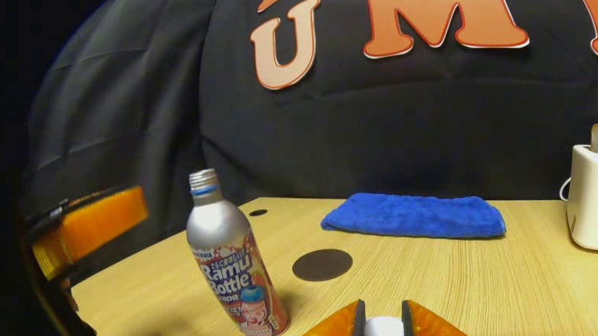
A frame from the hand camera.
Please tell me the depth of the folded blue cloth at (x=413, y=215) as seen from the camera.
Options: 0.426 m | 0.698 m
0.426 m
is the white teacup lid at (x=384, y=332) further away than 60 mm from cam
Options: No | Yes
Yes
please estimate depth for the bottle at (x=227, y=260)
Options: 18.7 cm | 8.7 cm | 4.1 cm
18.7 cm
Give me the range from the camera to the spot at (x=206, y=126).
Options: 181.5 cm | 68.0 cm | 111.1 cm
111.1 cm
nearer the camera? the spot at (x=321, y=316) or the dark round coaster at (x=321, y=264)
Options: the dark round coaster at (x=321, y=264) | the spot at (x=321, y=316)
the spot at (x=321, y=316)
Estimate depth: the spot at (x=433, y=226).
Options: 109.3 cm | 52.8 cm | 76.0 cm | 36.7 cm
36.7 cm
